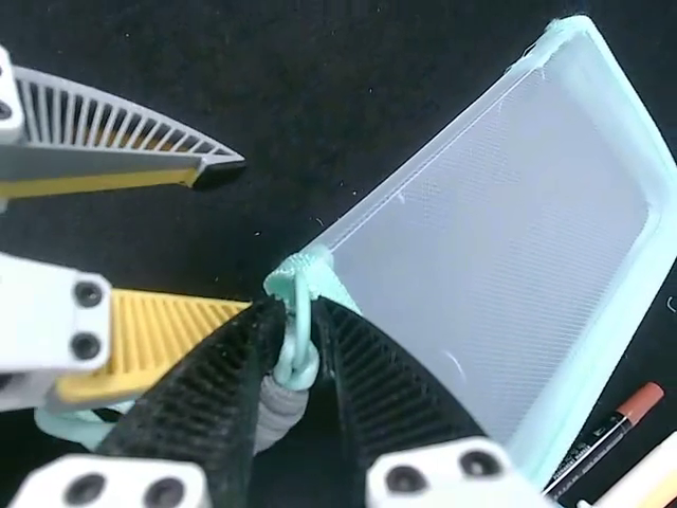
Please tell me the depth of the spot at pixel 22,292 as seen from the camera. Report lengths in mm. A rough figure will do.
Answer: 89 mm
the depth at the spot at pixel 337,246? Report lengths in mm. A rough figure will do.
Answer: 208 mm
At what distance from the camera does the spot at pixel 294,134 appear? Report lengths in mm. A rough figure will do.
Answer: 220 mm
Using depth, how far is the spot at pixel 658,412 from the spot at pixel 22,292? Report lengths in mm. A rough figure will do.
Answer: 270 mm
